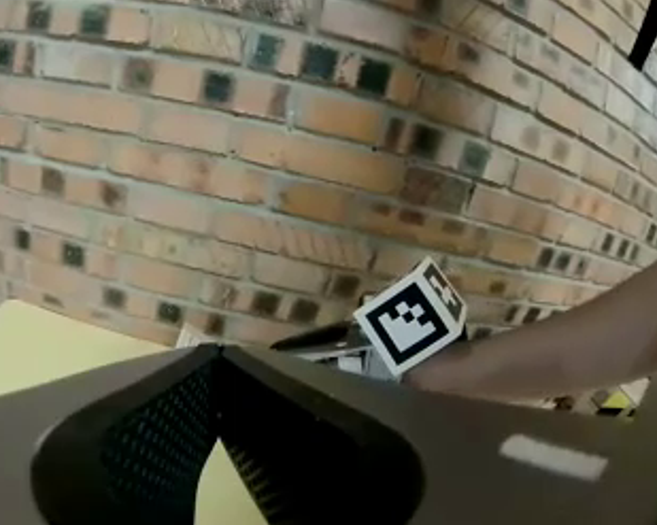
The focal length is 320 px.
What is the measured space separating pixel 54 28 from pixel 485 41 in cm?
60.8

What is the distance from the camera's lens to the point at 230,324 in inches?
20.55

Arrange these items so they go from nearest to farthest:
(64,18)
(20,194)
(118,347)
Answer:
(64,18), (20,194), (118,347)

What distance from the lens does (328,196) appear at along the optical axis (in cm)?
45.1

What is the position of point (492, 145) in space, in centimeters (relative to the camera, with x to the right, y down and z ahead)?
(25.6, -16.2, 47.6)

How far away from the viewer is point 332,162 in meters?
0.430

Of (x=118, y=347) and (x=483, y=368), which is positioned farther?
(x=118, y=347)

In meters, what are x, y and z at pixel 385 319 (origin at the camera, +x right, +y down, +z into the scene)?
(0.049, 0.049, 0.289)

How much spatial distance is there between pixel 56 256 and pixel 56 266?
0.022m

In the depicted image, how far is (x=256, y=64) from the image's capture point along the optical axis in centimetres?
34.4

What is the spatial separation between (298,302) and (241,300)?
0.091 m

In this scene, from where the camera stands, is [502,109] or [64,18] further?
[502,109]

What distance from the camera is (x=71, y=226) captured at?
38.0cm

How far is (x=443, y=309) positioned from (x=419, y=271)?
1.45 inches

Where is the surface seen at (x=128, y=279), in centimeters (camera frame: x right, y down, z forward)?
(-30.8, 3.9, 44.5)

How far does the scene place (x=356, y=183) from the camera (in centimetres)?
45.2

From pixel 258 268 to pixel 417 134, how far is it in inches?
11.75

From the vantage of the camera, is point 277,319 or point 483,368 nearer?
point 483,368

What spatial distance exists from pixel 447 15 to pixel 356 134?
211mm

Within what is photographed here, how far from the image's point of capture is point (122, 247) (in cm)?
41.7

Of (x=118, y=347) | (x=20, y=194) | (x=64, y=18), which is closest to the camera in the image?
(x=64, y=18)

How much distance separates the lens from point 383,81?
39.4cm

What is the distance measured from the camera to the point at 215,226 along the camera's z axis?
1.423ft
